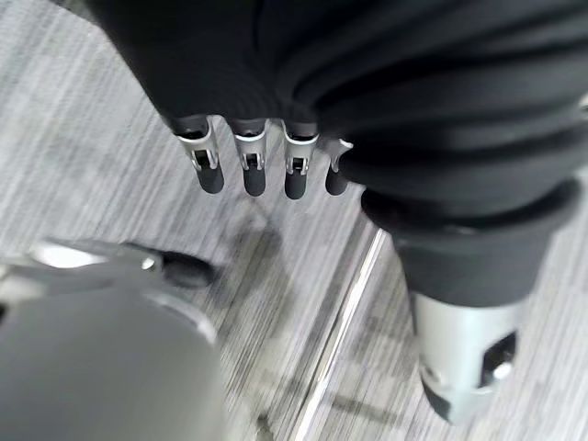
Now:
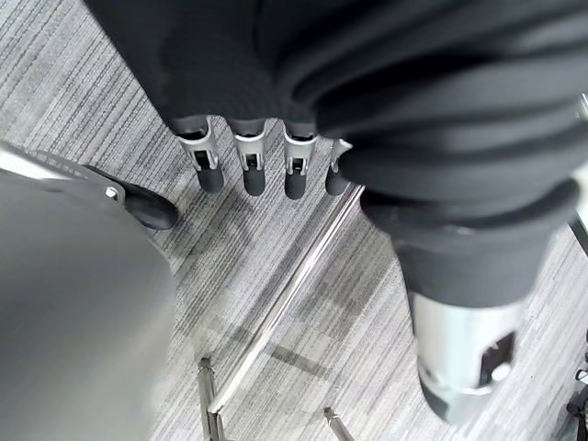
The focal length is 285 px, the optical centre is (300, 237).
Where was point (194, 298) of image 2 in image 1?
[241, 352]
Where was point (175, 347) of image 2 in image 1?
[230, 409]
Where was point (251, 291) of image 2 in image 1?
[297, 338]
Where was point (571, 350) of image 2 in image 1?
out of view
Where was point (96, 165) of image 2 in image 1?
[135, 241]
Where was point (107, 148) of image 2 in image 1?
[143, 223]
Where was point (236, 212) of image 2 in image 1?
[268, 259]
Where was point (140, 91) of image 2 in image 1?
[165, 165]
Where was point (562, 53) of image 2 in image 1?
on the gripper
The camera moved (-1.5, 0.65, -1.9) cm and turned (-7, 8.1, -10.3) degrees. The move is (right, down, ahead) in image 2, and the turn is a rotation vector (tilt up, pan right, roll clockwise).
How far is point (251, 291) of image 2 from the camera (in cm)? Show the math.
Same point in image 1: (297, 338)
Lens distortion: small
Without the rotation = (297, 338) rotated by (7, -8.1, 10.3) degrees = (243, 296)
Disparity in x = 243 - 251 = -8 px, too small to triangulate
Estimated depth: about 64.5 cm
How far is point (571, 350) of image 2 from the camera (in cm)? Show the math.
Same point in image 1: out of view, so can't triangulate
Estimated depth: about 123.0 cm
